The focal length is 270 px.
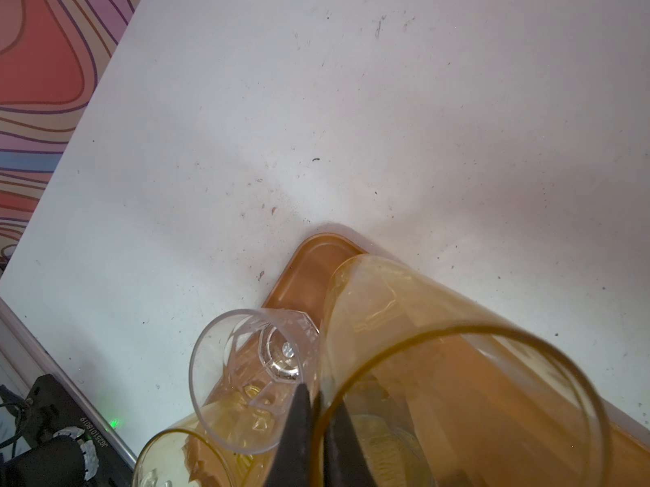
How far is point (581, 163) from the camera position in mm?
228

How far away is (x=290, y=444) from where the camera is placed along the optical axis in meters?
0.067

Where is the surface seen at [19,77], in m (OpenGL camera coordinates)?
(-0.385, 0.197, -0.325)

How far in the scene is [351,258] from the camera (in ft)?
0.834

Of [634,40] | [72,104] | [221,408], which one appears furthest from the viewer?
[72,104]

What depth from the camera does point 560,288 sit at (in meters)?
0.224

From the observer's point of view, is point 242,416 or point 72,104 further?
point 72,104

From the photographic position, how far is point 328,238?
258mm

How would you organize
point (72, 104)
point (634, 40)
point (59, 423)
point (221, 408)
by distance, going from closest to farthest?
1. point (221, 408)
2. point (634, 40)
3. point (59, 423)
4. point (72, 104)

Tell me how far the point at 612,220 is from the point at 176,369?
41.4 centimetres

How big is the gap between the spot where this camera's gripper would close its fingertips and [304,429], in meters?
0.024

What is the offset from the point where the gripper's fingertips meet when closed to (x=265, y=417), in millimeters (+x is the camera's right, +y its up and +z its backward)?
(-39, -70, -105)

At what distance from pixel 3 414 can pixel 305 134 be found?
19.29 inches

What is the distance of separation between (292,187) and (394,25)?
7.01 inches

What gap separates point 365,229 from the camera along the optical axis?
25.9 centimetres

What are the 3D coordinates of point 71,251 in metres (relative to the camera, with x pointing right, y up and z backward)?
(-0.323, -0.009, -0.333)

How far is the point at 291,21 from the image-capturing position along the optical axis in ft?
0.965

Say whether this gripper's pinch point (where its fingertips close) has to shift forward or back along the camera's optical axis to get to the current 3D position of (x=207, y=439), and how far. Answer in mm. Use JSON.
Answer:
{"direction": "forward", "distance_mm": 83}

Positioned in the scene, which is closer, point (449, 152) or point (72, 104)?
point (449, 152)

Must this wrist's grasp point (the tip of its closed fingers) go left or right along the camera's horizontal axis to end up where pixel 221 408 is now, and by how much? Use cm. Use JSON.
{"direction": "left", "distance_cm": 7.0}

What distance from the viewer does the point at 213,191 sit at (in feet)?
0.973

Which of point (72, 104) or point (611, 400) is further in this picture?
point (72, 104)

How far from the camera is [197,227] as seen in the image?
29.7cm

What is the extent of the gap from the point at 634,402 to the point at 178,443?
1.068 feet

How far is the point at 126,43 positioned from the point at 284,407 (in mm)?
445

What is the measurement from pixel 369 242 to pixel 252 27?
262 millimetres

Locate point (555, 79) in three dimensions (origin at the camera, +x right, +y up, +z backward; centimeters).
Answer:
(19.3, 12.9, -23.7)
